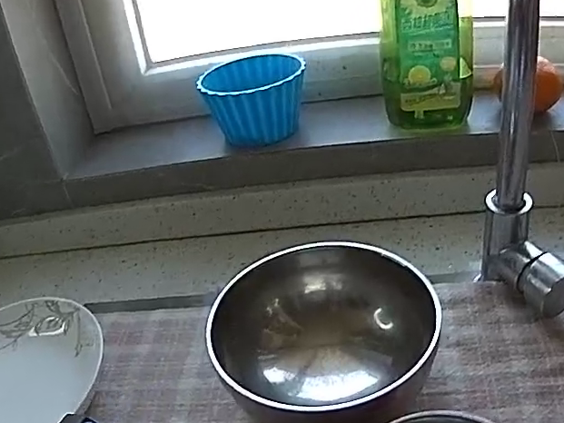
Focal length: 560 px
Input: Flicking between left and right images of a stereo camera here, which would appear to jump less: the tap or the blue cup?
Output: the blue cup
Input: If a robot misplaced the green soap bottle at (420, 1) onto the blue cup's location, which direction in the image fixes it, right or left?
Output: right
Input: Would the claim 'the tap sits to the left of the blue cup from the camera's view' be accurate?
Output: no
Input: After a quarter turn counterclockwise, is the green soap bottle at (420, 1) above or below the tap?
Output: below
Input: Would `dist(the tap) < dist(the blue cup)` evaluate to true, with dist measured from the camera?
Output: yes
